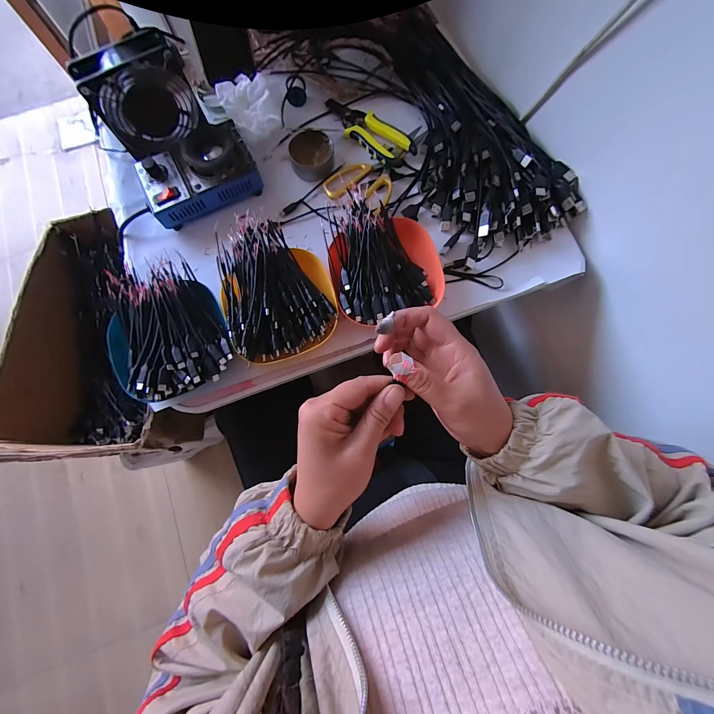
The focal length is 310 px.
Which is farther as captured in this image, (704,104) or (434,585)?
(704,104)

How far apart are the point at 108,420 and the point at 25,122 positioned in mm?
1309

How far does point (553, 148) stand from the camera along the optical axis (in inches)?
16.36

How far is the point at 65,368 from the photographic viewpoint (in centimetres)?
61.6

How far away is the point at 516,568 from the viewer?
0.206 metres

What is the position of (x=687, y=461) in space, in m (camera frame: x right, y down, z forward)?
(0.293, 0.093, 0.279)

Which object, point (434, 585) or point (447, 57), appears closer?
point (434, 585)

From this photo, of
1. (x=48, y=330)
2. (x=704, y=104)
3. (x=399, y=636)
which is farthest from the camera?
(x=48, y=330)

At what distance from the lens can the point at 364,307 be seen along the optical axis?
1.250 ft

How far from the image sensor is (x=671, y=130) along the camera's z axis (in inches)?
11.93

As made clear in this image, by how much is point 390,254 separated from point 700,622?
384mm

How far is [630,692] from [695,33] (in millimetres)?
462

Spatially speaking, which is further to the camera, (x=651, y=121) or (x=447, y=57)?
(x=447, y=57)

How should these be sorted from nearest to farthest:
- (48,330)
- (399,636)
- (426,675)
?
(426,675), (399,636), (48,330)

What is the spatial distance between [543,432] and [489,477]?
0.069 m

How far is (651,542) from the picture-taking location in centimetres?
21.1

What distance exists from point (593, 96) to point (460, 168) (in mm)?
148

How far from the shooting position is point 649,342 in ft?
1.308

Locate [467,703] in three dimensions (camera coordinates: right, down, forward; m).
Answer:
(0.057, 0.179, 0.162)

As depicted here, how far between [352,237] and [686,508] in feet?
1.314

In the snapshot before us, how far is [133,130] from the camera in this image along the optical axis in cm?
43.1

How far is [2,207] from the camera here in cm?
103.5

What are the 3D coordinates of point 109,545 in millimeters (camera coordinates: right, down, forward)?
(-666, 508, 847)
